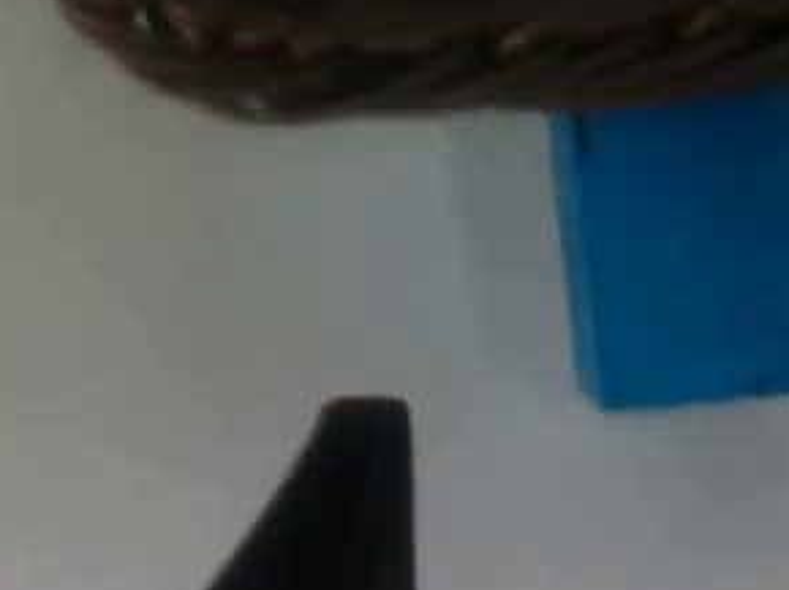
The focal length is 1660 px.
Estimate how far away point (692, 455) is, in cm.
26.2
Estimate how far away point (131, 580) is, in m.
0.258
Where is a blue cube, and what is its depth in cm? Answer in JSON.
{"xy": [763, 246], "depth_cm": 21.9}
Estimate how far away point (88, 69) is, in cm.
27.2
